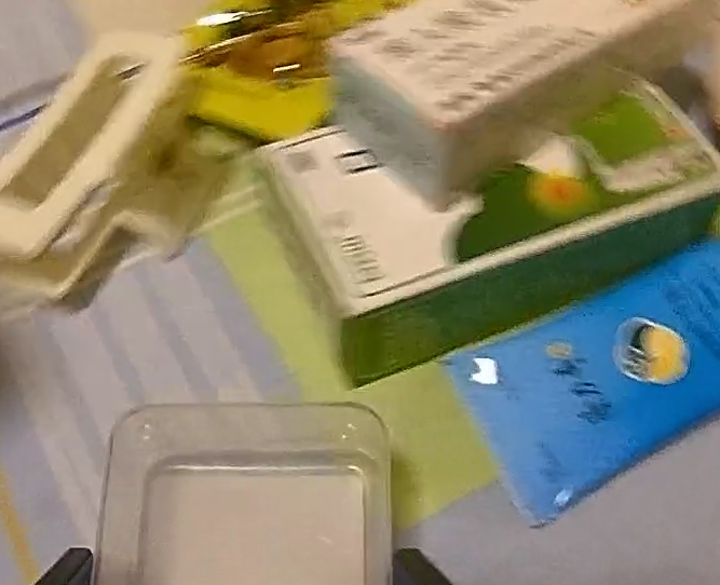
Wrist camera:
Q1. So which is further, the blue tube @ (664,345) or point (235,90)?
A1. Point (235,90).

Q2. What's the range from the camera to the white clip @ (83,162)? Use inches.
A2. 7.7 inches.

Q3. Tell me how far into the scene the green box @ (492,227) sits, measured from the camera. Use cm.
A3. 18.2 centimeters.

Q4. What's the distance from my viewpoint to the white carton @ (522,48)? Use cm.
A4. 17.9 centimeters.

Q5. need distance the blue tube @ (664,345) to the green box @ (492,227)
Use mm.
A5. 54 millimeters.

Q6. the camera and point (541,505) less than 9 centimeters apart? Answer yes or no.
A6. No.

